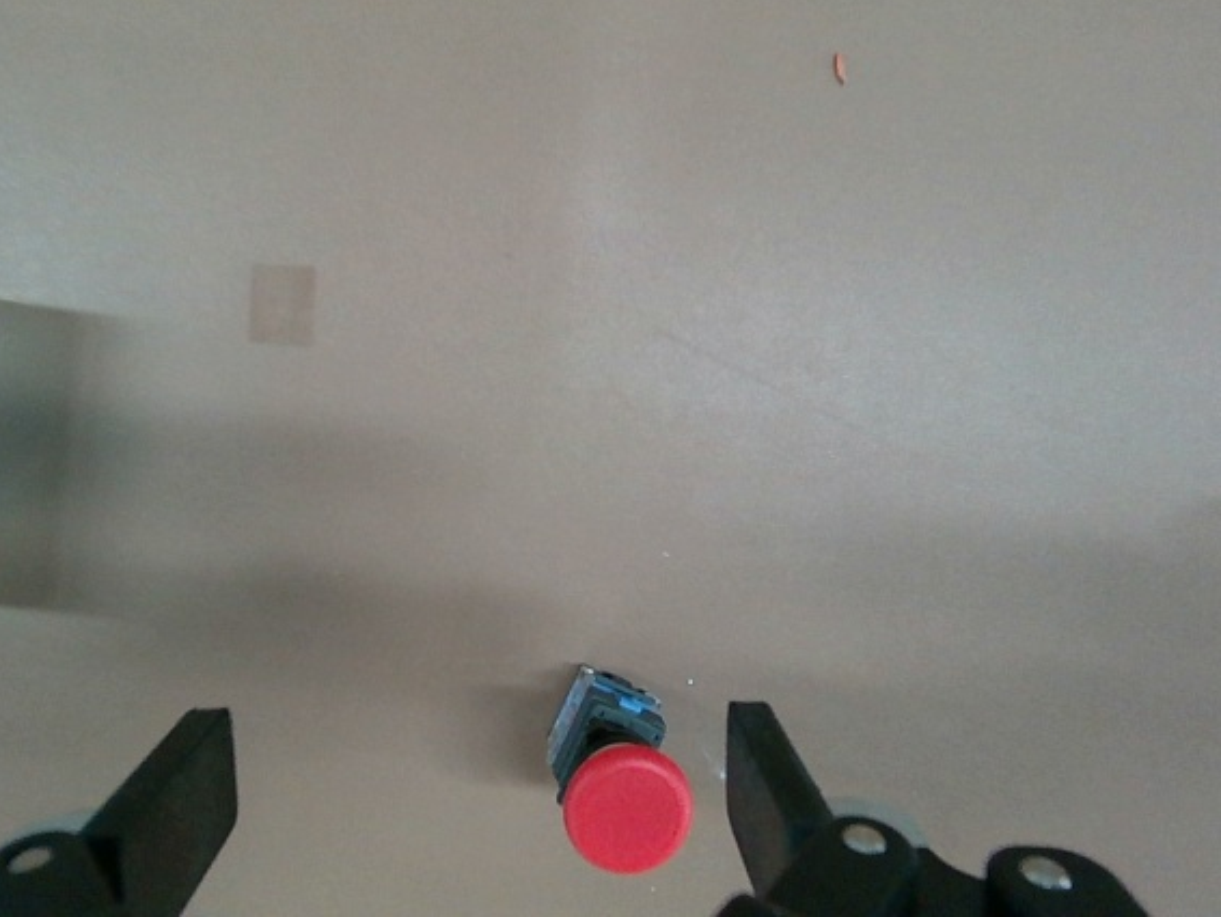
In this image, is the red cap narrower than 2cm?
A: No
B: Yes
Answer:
A: No
